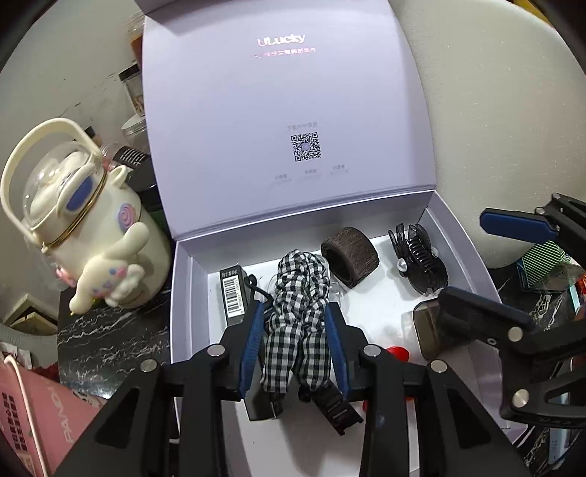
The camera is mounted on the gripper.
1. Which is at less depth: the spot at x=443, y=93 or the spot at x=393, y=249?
The spot at x=443, y=93
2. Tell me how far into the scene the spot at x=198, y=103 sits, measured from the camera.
5.2 inches
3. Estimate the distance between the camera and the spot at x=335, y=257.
6.9 inches
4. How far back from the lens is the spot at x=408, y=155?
6.2 inches
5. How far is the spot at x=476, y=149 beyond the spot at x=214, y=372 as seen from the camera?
2.4 inches
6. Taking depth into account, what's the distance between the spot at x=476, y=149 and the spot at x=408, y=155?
2.4 inches
